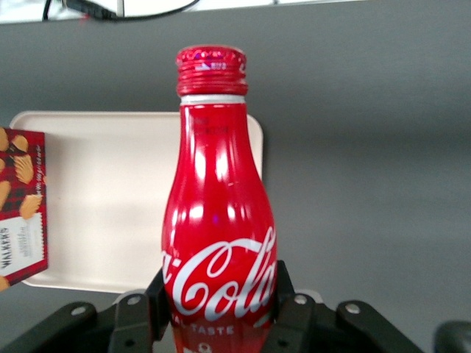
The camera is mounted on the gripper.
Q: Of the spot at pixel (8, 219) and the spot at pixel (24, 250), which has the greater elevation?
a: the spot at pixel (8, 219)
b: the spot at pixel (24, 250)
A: a
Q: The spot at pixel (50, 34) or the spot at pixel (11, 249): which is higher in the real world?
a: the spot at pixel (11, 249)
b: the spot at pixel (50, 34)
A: a
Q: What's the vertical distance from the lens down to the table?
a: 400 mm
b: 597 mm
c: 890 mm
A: a
